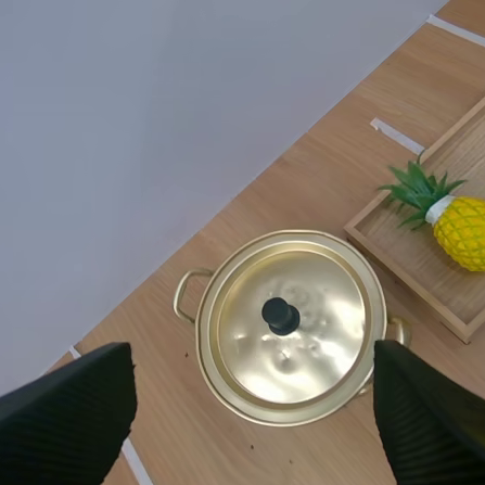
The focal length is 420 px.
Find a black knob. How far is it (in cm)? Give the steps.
Position in the image: (279, 315)
Endpoints: (270, 299), (292, 332)
Apparent size = √((292 - 270)² + (332 - 299)²) = 40 px
Physical size ≈ 3.3 cm
Distance = focal length · physical size / apparent size = 420 · 3.3 / 40 = 34.6 cm
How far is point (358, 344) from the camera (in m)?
0.340
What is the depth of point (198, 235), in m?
0.523
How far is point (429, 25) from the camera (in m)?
0.549
